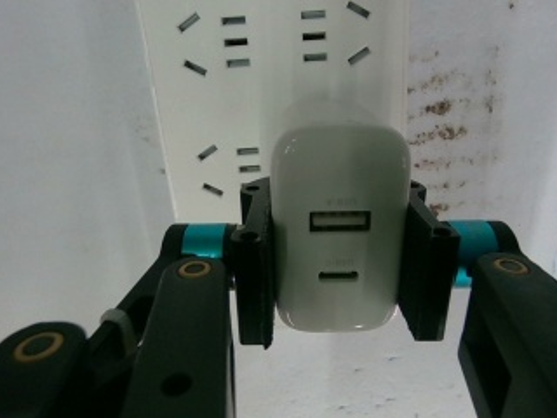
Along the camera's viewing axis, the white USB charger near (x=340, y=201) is 90 millimeters out.
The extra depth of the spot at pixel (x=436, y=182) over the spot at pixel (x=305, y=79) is 40 millimeters.
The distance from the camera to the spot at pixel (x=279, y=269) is 98 millimeters.
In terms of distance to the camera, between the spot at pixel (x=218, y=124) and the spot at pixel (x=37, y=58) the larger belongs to the spot at pixel (x=37, y=58).
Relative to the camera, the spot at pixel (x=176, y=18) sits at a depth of 119 millimeters.
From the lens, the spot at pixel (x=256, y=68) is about 124 millimeters away.
